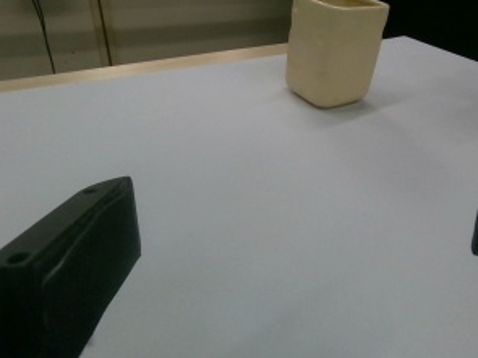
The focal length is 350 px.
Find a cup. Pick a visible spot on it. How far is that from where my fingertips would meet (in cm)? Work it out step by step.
Where the fingertips would meet: at (303, 185), depth ~ 11.2 cm
Cup: at (337, 17), depth ~ 33.7 cm
Ahead = object depth - fingertip depth = 33.7 - 11.2 = 22.5 cm
Right of the fingertips ~ 5.5 cm
Down from the fingertips ~ -14.9 cm
Distance = sqrt(ahead**2 + right**2 + down**2) = sqrt(22.5**2 + 5.5**2 + (-14.9)**2) = 27.5 cm
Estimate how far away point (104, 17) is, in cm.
134.6
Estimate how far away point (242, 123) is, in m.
0.356
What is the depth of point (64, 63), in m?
1.333
